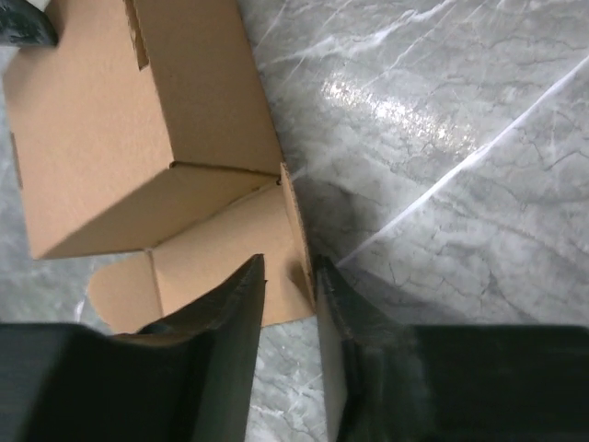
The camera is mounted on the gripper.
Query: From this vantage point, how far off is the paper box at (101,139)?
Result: 0.131 m
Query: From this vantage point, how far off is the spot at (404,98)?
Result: 0.133 m
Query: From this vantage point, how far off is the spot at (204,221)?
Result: 0.186 m
